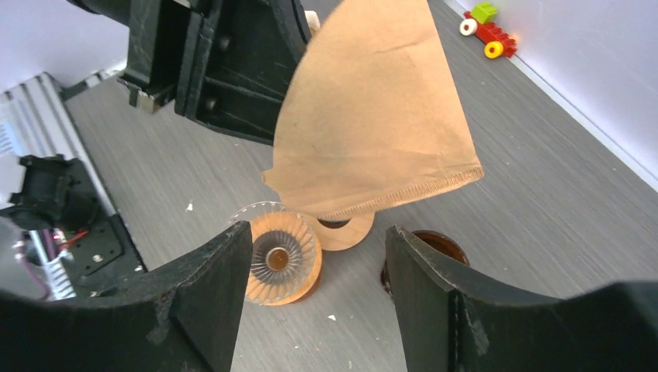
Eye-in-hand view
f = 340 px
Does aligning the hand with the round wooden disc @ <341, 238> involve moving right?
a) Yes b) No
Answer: a)
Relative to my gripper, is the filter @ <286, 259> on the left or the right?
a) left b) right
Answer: a)
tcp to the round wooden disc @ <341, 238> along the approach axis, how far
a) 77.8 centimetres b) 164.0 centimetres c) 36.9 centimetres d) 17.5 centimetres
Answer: d)
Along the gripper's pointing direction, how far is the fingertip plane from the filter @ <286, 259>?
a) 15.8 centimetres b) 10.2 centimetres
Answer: b)
